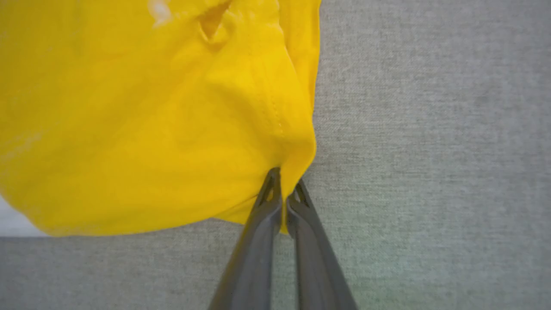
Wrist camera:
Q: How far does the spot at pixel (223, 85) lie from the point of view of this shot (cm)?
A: 9 cm.
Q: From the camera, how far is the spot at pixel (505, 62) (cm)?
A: 9 cm.
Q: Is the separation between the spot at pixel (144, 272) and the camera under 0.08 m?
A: No.
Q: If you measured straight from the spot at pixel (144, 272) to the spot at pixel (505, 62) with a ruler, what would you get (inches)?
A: 8 in.
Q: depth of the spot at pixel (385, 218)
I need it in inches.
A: 4 in.
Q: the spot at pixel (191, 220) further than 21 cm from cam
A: No.
